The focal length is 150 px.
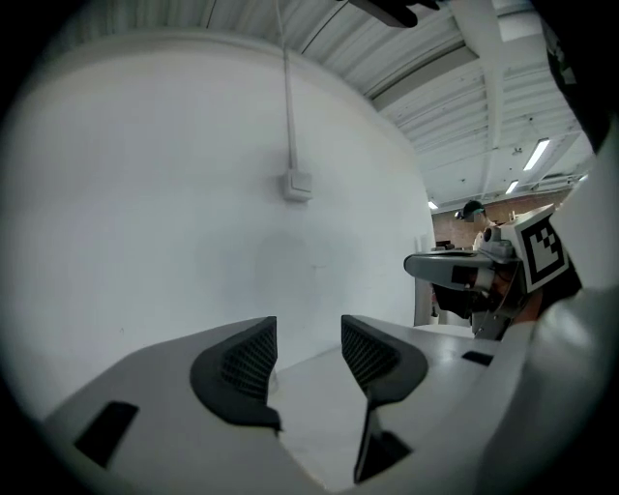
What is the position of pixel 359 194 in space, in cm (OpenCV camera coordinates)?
(23.9, -24.9, 65.6)

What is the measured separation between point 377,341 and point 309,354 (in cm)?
48.0

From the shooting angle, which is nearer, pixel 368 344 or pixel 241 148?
pixel 368 344

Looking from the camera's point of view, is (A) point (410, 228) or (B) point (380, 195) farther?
(A) point (410, 228)

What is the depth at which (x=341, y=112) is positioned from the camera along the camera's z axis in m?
0.674

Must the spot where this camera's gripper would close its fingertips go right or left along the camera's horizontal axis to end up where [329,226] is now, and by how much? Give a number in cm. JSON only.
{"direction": "right", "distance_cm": 6.6}

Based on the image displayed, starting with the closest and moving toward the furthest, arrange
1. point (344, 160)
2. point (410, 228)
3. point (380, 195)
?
1. point (344, 160)
2. point (380, 195)
3. point (410, 228)

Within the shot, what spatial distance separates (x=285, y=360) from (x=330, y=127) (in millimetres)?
984

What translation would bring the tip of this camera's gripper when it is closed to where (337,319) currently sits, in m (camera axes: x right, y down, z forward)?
(0.097, 0.223, 0.405)

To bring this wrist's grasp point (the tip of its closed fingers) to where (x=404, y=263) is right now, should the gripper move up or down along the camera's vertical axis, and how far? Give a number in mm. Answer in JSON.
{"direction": "up", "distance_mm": 31}

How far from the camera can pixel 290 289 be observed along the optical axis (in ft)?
1.397

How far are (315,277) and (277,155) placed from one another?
0.430 meters

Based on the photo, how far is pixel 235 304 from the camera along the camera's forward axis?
0.336m

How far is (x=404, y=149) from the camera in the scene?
1.284m

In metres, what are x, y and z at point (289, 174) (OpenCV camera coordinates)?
(-0.059, -0.217, 0.408)

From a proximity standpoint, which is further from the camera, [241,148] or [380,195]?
[380,195]

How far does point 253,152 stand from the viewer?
1.269 feet

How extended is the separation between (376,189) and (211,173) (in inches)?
31.06

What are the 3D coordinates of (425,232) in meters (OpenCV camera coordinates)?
(1.221, -0.151, 1.301)

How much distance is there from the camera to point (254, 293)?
366mm

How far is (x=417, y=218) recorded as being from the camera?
1.169 m

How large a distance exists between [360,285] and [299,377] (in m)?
0.423

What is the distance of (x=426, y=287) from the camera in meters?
0.915

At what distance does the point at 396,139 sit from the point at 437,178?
2251 mm

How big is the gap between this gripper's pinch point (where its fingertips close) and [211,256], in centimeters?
32.1

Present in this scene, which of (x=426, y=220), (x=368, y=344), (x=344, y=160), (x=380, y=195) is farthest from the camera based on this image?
(x=426, y=220)

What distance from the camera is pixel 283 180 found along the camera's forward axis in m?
0.432
